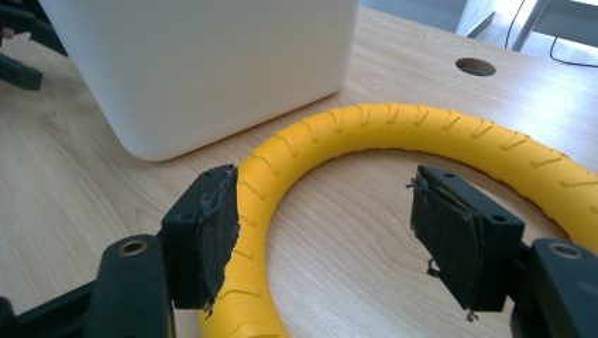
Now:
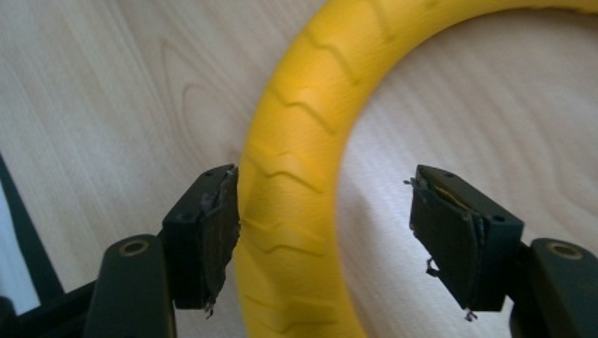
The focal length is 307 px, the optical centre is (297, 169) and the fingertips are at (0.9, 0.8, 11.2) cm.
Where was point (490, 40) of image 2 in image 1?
[343, 171]
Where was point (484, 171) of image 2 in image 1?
[361, 239]
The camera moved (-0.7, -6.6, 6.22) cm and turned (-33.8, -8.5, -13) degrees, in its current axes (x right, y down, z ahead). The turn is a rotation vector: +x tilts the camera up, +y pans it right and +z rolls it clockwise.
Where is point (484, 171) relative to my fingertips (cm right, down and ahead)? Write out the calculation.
In image 1: (361, 239)
Lens distortion: small
Without the rotation = (361, 239) rotated by (33.8, 8.5, 13) degrees = (417, 72)
Parallax in y = 72 − 171 = -99 px
Pixels from centre = 72 − 169 = -97 px
Depth = (focal length × move down − pixels from centre × move ahead) / parallax = (307 × (-6.6) − (-97) × 6.22) / (-99) = (-2026.2 − (-603.34)) / (-99) = -1422.86 / (-99) = 14.4 cm
Right of the camera = (x − centre x) × depth / focal length = (484 − 297) × 14.4 / 307 = 8.8 cm
Down from the camera = (y − centre y) × depth / focal length = (171 − 169) × 14.4 / 307 = 0.1 cm
From the fingertips = (right, down, depth) − fingertips = (8.8, 0.1, 14.4) − (0.9, 0.8, 11.2) = (7.9, -0.7, 3.2) cm
Would closing now pinch that exact spot? no
